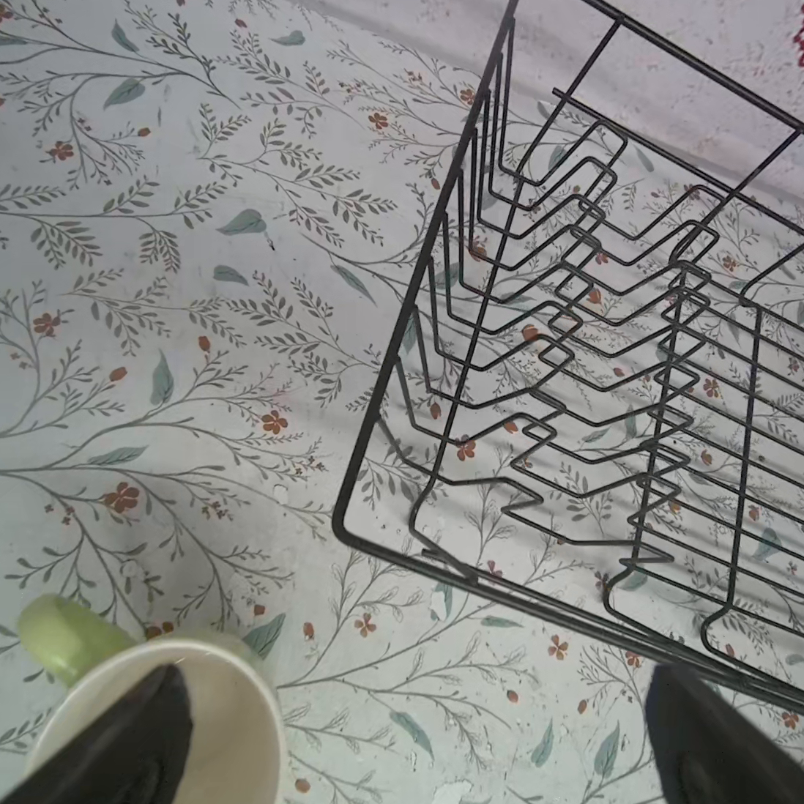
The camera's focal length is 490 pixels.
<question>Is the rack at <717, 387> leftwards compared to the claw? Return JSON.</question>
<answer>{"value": false}</answer>
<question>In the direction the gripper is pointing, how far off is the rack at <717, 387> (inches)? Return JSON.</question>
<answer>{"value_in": 12.7}</answer>
